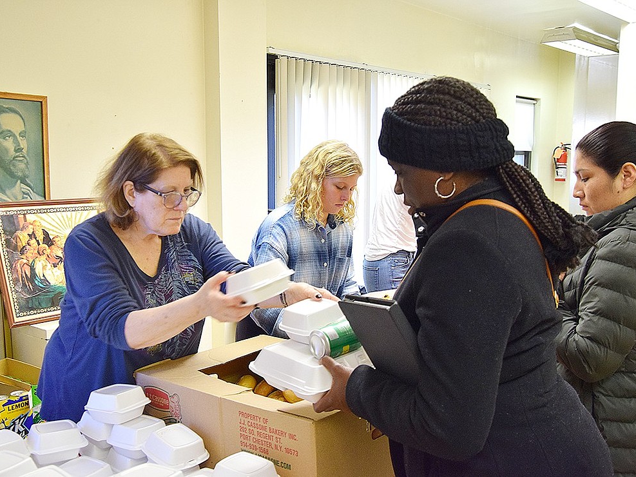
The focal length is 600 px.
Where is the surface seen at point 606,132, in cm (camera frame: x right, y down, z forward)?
(92, -34, 193)

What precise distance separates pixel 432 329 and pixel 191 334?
963 mm

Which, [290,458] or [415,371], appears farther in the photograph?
[290,458]

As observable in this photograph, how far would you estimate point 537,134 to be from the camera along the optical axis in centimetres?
769

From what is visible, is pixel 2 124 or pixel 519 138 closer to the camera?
pixel 2 124

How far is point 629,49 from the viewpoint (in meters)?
5.13

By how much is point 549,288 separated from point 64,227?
105 inches

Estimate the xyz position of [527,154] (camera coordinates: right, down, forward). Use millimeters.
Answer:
(2684, -1079, 7737)

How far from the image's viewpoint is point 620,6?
4607 mm

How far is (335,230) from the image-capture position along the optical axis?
280 cm

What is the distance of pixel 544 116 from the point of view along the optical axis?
7.77 m

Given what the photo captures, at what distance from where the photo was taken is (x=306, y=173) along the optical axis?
8.96ft

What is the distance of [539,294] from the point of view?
3.55 feet

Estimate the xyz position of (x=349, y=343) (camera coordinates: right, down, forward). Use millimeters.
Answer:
(72, 240, 1373)

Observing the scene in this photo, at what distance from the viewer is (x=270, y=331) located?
2619mm

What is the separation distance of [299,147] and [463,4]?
236 cm

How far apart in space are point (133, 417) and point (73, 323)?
401 millimetres

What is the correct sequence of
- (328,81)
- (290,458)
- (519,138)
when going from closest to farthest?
(290,458) < (328,81) < (519,138)

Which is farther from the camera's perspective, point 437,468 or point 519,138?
point 519,138

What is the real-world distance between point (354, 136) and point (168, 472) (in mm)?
4001

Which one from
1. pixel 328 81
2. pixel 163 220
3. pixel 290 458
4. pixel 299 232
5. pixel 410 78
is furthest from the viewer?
pixel 410 78

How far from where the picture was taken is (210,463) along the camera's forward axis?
1.47 m

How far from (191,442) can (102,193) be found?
0.80 meters
